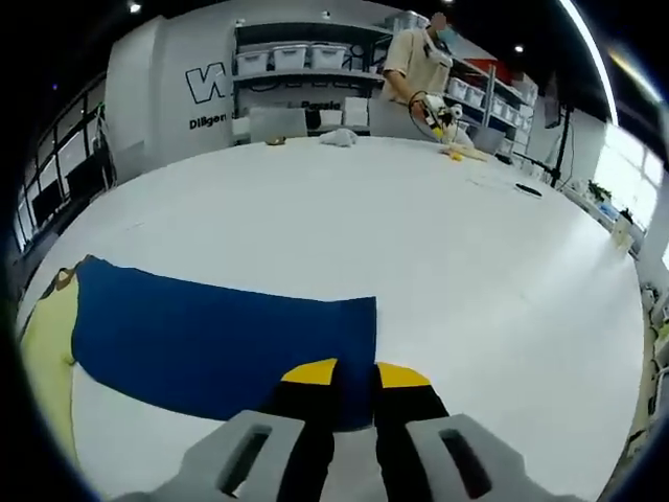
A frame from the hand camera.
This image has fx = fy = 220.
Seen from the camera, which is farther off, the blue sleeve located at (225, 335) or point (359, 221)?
The more distant is point (359, 221).
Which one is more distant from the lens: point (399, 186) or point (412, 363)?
It's point (399, 186).
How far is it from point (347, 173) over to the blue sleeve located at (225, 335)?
382 millimeters
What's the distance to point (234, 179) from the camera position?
I'd estimate 401 millimeters.
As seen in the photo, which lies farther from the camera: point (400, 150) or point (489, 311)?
I think point (400, 150).
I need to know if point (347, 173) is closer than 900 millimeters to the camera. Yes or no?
Yes
